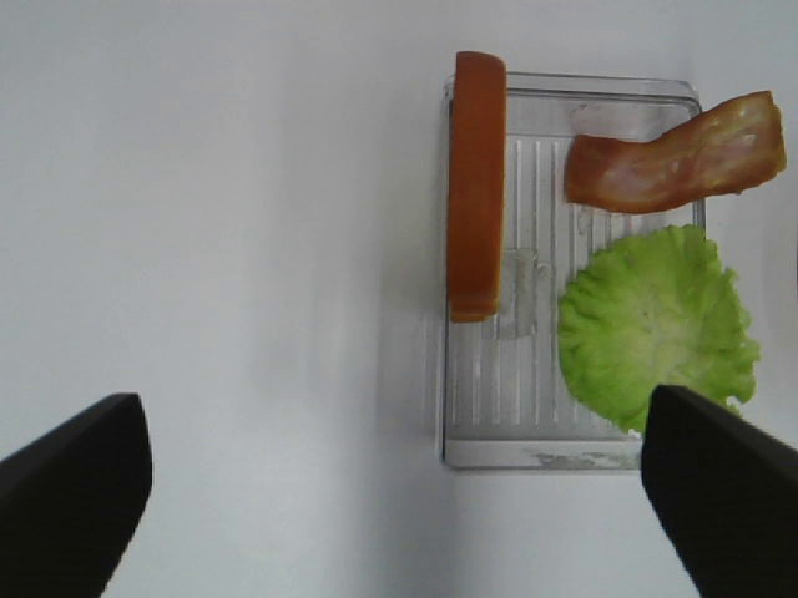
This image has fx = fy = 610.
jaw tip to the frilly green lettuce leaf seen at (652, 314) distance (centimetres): 25.8
